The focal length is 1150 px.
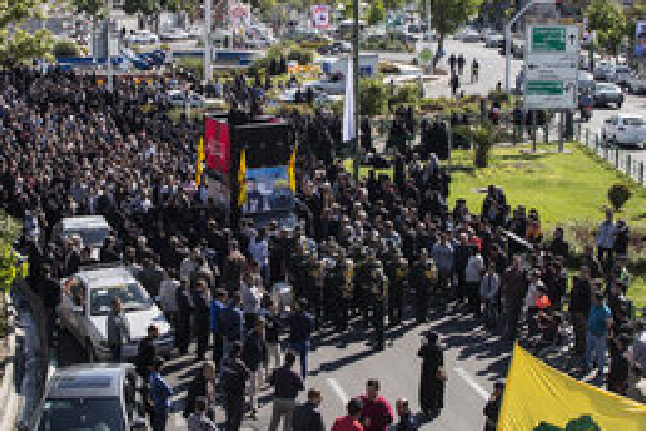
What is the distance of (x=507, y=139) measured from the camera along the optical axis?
46.5m

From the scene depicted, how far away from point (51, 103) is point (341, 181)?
18.8 m

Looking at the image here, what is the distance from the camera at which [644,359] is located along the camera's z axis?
16.5 metres

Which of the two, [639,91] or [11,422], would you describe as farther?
[639,91]

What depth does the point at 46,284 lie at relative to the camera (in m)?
21.5

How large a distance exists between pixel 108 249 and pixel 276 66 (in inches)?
1889

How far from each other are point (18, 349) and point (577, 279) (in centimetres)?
992

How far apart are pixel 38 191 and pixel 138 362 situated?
11.7m

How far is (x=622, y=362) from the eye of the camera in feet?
51.2

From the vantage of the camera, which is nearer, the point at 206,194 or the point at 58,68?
the point at 206,194

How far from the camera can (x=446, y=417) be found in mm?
16883

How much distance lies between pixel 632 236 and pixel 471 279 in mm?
7717

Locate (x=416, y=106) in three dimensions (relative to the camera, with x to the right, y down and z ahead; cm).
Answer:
(419, -487, 5146)

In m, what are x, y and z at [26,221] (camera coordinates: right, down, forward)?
(-6.26, 0.13, 24.14)

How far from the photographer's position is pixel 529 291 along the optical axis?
2000 cm

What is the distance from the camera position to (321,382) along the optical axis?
60.2 feet

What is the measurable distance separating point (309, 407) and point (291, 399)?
6.42 feet

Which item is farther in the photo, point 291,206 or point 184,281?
point 291,206

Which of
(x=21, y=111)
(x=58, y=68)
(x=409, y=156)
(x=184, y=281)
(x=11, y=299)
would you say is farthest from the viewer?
(x=58, y=68)

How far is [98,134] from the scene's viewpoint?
36.0 m

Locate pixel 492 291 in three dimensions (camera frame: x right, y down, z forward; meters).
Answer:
(3.04, 1.38, 20.76)

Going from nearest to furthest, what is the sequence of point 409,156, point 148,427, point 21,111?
1. point 148,427
2. point 409,156
3. point 21,111

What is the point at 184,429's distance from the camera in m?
16.5
